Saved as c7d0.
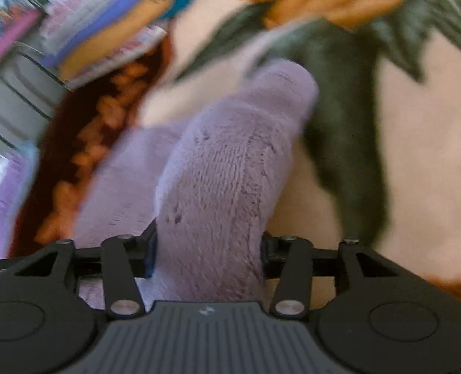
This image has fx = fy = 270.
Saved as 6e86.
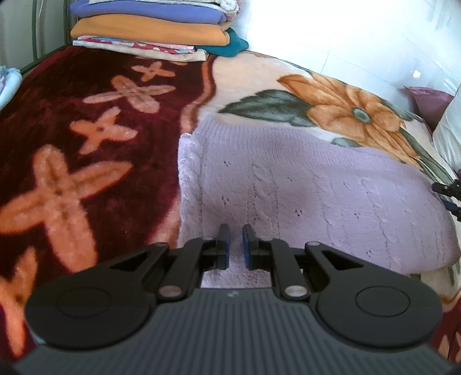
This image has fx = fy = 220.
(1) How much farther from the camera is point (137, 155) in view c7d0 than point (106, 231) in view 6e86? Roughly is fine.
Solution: 106 mm
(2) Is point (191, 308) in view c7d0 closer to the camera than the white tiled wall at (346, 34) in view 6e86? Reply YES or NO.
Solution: YES
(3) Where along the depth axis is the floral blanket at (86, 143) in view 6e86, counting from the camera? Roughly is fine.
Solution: 221 mm
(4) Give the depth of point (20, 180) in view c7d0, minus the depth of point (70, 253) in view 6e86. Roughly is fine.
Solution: 395 mm
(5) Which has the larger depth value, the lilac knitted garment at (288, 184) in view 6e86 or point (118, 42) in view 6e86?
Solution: point (118, 42) in view 6e86
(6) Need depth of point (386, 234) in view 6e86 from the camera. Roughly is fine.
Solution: 194 mm
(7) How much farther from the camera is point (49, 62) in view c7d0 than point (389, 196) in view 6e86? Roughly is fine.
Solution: 420 mm
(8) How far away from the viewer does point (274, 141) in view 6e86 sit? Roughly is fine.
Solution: 281 mm
